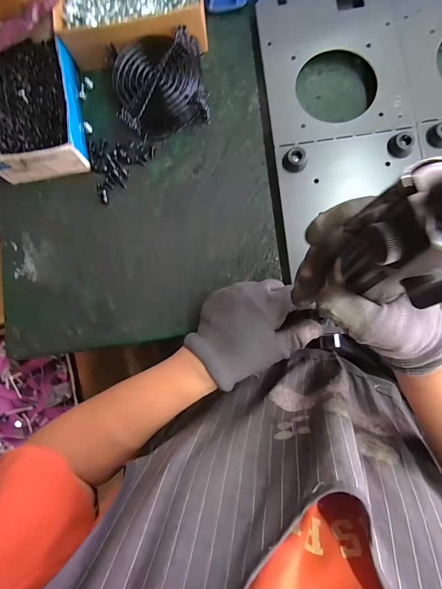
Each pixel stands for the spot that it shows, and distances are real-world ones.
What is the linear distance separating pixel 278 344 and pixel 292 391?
7.9 cm

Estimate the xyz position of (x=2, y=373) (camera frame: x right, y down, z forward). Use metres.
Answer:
(-0.354, 0.128, 0.518)

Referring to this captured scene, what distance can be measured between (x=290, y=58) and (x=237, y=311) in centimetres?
29.4

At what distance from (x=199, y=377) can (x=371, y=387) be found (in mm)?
237

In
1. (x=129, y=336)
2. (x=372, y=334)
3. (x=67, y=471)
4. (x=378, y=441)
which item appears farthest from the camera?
(x=129, y=336)

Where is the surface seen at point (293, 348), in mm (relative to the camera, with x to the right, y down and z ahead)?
(69, 51, 301)

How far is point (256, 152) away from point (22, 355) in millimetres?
351

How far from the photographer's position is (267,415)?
29.6cm

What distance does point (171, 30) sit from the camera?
34.6 cm

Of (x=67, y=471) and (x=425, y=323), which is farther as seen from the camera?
(x=67, y=471)

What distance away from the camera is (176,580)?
0.559ft

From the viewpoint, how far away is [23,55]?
359 millimetres

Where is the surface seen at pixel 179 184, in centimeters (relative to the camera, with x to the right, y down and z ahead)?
(-4.7, -12.6, 36.7)

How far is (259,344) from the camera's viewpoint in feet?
0.909

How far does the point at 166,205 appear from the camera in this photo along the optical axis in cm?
36.4

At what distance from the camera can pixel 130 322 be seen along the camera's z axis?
1.171 ft

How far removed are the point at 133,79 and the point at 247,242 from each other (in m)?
0.210

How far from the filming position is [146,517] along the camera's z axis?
0.662ft

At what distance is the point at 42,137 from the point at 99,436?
0.324 meters

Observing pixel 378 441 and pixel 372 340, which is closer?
pixel 372 340

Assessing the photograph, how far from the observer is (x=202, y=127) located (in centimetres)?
37.2

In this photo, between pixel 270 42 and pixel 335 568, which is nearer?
pixel 335 568

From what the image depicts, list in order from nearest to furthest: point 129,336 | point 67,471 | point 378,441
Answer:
point 67,471 → point 378,441 → point 129,336
